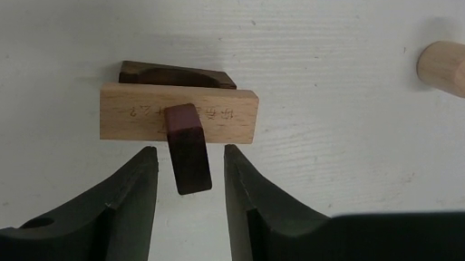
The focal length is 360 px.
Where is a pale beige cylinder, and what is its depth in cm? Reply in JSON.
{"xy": [453, 69], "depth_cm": 20.1}
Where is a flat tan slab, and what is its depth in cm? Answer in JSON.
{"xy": [138, 114], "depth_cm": 16.7}
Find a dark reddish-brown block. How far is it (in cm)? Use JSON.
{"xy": [185, 145], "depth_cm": 14.2}
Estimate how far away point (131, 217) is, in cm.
9.5
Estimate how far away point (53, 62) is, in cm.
19.5
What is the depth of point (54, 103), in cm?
20.3
